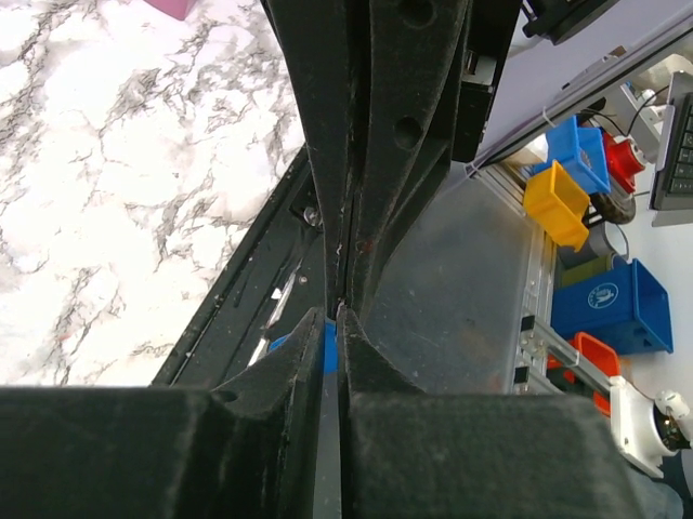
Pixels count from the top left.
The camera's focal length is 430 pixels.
Q: Which sits further from the lens, the spot at 426,314 or the spot at 35,283?
A: spot at 426,314
Q: Of the spot at 454,310 and the spot at 85,74, which one is farther from the camera?
A: spot at 454,310
Q: Out of the spot at 165,412 and the spot at 86,161, which one is the farther away?
A: spot at 86,161
Q: Let me know the depth of the spot at 224,257. I need it in millimetres. Number only.
A: 517
